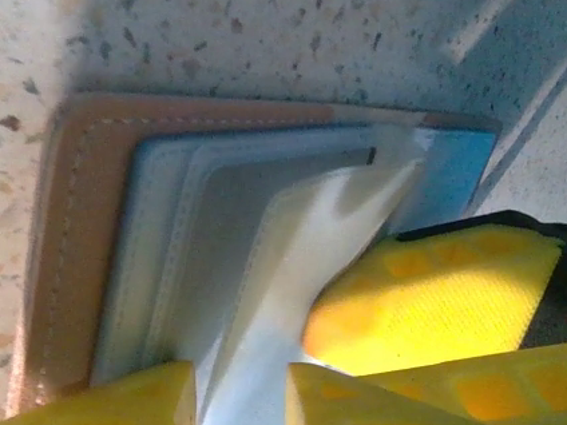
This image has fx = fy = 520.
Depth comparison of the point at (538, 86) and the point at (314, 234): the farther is the point at (538, 86).
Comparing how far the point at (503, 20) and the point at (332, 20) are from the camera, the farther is the point at (503, 20).
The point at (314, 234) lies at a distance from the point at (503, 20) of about 0.090 m.
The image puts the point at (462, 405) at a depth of 0.094 m.
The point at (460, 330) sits 0.136 m from the camera.
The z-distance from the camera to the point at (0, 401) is 0.078 m.
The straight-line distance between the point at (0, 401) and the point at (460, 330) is 0.106 m.
